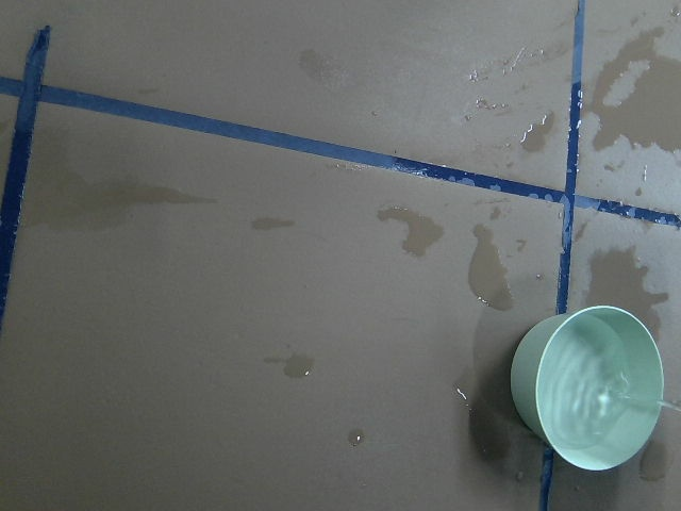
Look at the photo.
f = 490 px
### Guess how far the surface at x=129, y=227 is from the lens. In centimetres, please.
Somewhere near 30.5 cm.

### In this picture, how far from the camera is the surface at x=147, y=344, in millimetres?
306 mm.

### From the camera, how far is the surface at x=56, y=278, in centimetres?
Maybe 29.2 cm.

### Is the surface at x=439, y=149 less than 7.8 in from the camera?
No

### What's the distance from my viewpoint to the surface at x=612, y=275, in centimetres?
Its depth is about 42.4 cm.

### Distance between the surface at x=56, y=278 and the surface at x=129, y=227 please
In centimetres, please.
I get 5.0 cm.

